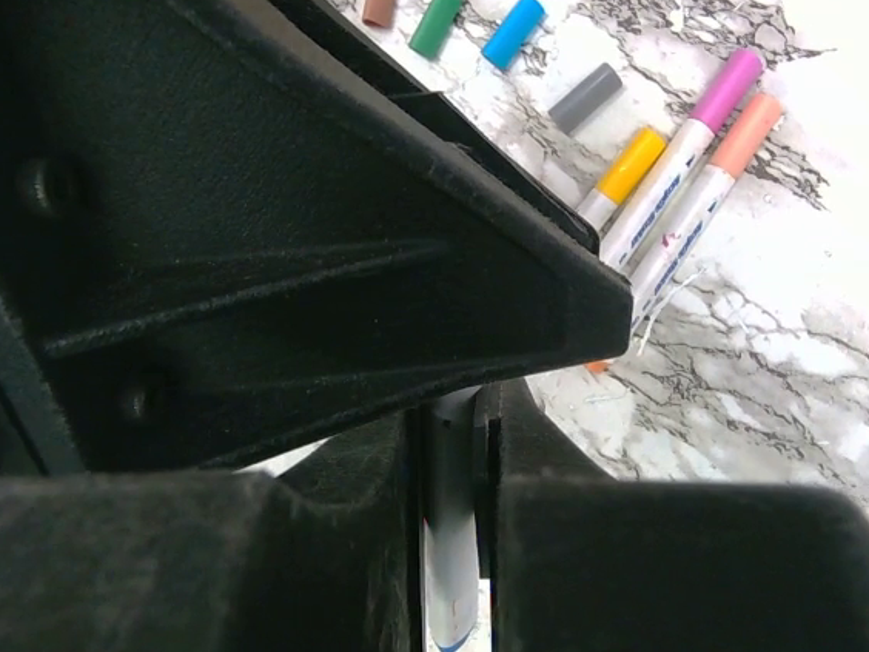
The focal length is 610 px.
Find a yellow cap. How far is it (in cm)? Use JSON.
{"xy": [635, 161], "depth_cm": 23.6}
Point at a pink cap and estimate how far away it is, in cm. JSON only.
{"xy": [738, 73], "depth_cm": 22.3}
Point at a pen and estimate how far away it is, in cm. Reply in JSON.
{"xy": [671, 173], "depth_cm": 23.1}
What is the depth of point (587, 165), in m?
0.252
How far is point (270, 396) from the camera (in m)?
0.086
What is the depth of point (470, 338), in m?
0.092
